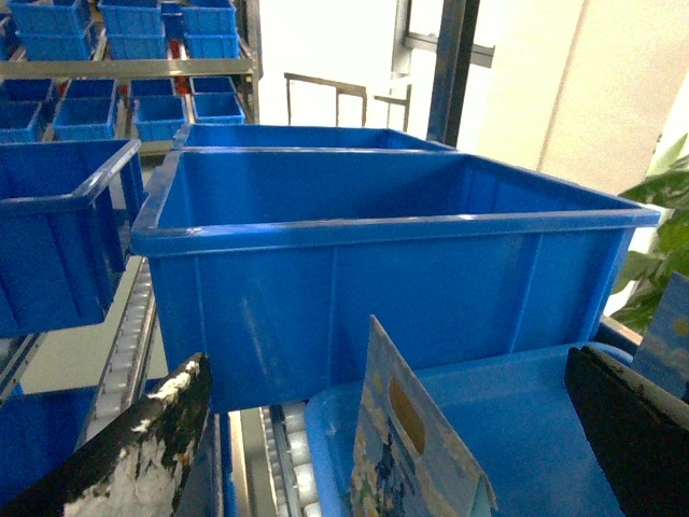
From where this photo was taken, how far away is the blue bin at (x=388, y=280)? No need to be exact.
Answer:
The depth is 14 in.
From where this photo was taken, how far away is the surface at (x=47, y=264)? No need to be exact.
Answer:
The depth is 19 in.
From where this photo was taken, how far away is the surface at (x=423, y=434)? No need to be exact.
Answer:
The depth is 8 in.
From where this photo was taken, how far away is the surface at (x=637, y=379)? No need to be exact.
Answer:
The depth is 3 in.
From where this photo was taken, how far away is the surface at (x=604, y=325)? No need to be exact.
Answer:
The depth is 20 in.
